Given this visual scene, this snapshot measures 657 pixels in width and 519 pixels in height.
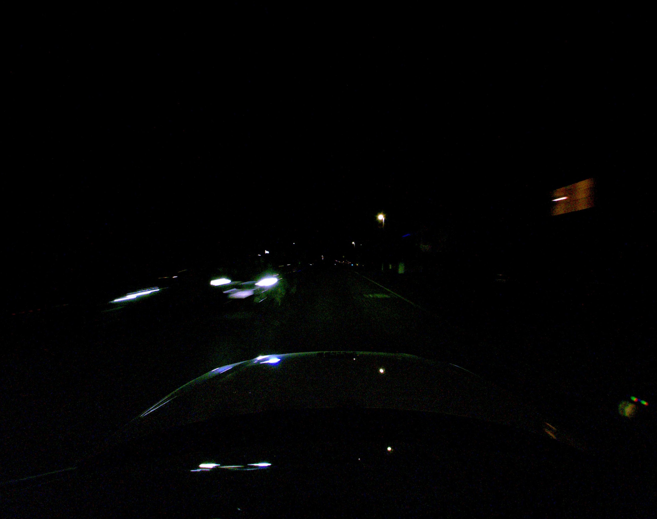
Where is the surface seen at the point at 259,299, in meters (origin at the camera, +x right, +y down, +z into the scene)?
(-2.29, 1.27, 7.67)

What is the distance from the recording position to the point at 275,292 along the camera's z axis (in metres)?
7.72

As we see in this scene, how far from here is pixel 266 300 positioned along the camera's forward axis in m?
7.83

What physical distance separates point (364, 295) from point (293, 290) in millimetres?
3155

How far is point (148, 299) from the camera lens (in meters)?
6.10

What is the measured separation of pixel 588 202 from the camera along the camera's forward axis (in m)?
9.52

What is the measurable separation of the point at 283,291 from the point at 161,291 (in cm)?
341

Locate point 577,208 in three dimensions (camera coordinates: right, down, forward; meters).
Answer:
(9.85, -1.97, 9.90)

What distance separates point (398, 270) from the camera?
85.8 ft

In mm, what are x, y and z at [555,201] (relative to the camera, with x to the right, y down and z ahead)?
(11311, -2861, 12513)

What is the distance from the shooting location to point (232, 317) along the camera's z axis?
21.7 feet

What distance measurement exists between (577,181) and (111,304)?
1572cm

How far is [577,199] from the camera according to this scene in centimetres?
989

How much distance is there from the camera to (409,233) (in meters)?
28.8

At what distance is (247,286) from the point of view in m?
7.56
